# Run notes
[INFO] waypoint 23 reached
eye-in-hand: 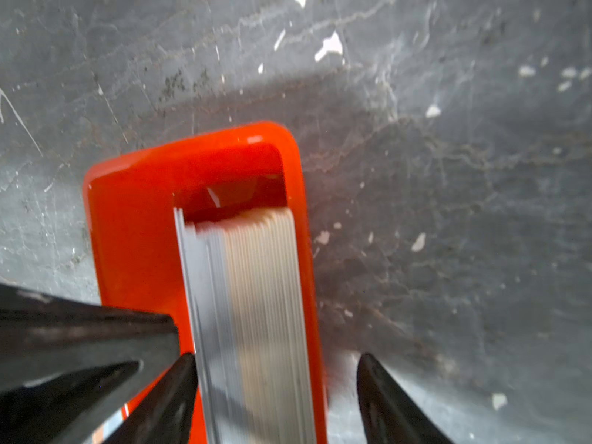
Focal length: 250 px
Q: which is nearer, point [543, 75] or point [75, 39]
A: Point [543, 75]
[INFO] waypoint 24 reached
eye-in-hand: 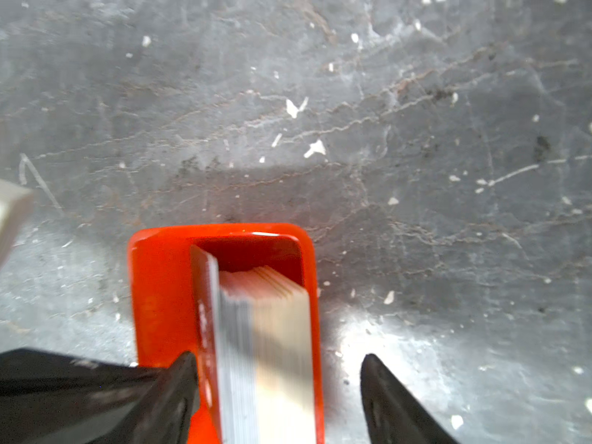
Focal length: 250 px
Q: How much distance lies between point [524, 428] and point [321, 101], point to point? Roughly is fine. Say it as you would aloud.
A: Seventeen centimetres
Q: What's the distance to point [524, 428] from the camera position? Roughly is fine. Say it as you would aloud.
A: Twelve centimetres
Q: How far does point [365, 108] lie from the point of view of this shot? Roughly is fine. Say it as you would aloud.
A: Thirteen centimetres
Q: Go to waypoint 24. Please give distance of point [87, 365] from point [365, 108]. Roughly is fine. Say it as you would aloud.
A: Seventeen centimetres
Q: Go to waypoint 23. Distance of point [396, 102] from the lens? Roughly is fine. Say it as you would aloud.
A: Ten centimetres
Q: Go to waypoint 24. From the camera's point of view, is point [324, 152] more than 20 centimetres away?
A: No
